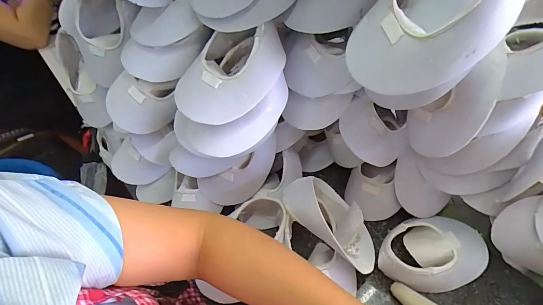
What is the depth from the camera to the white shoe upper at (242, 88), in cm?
35.6
